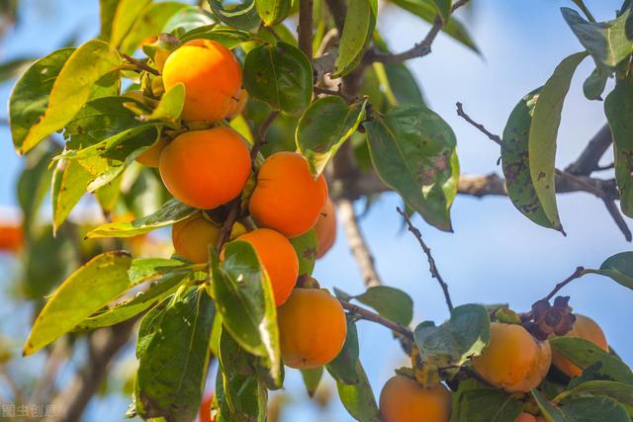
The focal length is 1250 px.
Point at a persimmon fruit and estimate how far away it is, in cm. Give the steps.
Pixel: (206, 167)
Edge pixels: (161, 177), (249, 156)
Apparent size = √((249 - 161)² + (177 - 156)²) = 90 px
Real size ≈ 5.9 cm
Depth = focal length · real size / apparent size = 1250 · 5.9 / 90 = 81.9 cm
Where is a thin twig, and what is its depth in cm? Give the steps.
Pixel: (429, 257)
Edge pixels: (399, 207), (452, 309)
Apparent size = √((452 - 399)² + (309 - 207)²) = 115 px
Real size ≈ 9.1 cm
Depth = focal length · real size / apparent size = 1250 · 9.1 / 115 = 98.9 cm
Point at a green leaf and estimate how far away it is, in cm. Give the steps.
Pixel: (549, 136)
Edge pixels: (553, 225), (567, 57)
Apparent size = √((567 - 553)² + (225 - 57)²) = 169 px
Real size ≈ 11.6 cm
Depth = focal length · real size / apparent size = 1250 · 11.6 / 169 = 85.8 cm
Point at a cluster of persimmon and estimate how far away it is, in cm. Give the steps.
Pixel: (269, 200)
Edge pixels: (174, 51), (331, 360)
Apparent size = √((331 - 174)² + (360 - 51)²) = 347 px
Real size ≈ 22.9 cm
Depth = focal length · real size / apparent size = 1250 · 22.9 / 347 = 82.5 cm
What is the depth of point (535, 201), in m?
0.864
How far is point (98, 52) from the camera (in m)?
0.813
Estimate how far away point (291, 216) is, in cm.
82.9
